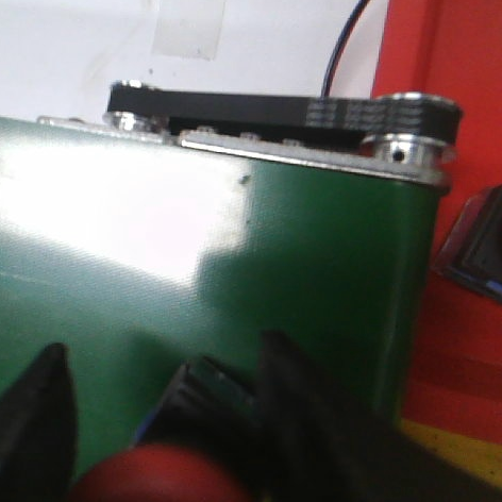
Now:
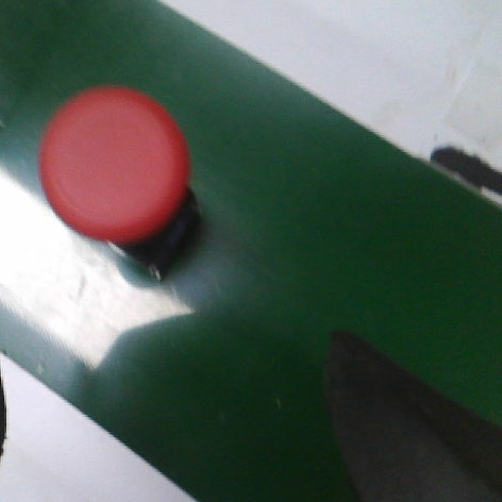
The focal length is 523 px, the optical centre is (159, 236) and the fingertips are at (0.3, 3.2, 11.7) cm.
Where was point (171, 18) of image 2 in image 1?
out of view
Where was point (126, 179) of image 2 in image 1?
out of view
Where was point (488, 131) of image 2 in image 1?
[200, 42]
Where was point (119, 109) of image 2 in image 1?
out of view
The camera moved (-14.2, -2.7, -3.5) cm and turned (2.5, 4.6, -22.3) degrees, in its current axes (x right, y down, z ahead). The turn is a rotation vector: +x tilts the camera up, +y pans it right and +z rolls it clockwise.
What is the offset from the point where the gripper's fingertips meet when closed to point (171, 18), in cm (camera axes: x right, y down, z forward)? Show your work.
Match in image 1: out of view, so can't triangulate
Depth ≈ 21.3 cm
Right of the camera = (x - centre x) × depth / focal length = (171 - 159) × 21.3 / 523 = 0.5 cm
Down from the camera = (y - centre y) × depth / focal length = (18 - 236) × 21.3 / 523 = -8.9 cm
From the fingertips = (right, down, depth) - fingertips = (0.5, -8.9, 21.3) - (0.3, 3.2, 11.7) = (0.2, -12.1, 9.6) cm
Between the fingers? no
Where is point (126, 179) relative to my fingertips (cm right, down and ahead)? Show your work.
Match in image 1: out of view, so can't triangulate
Depth ≈ 10.9 cm
Right of the camera = (x - centre x) × depth / focal length = (126 - 159) × 10.9 / 523 = -0.7 cm
Down from the camera = (y - centre y) × depth / focal length = (179 - 236) × 10.9 / 523 = -1.2 cm
From the fingertips = (right, down, depth) - fingertips = (-0.7, -1.2, 10.9) - (0.3, 3.2, 11.7) = (-1.0, -4.4, -0.8) cm
Between the fingers? no
